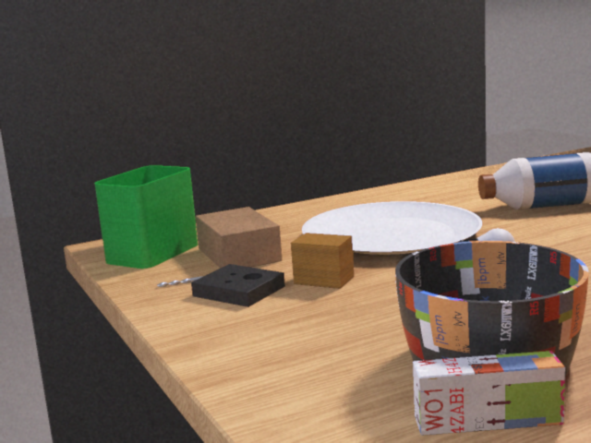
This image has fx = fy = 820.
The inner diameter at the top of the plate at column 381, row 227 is 193 millimeters.
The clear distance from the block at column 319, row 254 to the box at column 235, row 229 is 51 millimeters.
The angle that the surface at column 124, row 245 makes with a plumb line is 0°.
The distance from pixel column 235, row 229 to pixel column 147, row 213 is 95 millimeters.
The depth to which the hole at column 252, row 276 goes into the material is 5 millimeters.
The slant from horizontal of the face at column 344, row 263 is 90°.
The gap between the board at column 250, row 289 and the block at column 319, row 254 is 9 millimeters.
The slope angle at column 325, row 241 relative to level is 2°.
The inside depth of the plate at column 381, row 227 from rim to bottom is 12 millimeters.
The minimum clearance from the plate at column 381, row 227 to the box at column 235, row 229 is 37 millimeters.
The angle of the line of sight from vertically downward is 75°.
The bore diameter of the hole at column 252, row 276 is 19 millimeters.
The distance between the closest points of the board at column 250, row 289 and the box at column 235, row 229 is 18 millimeters.
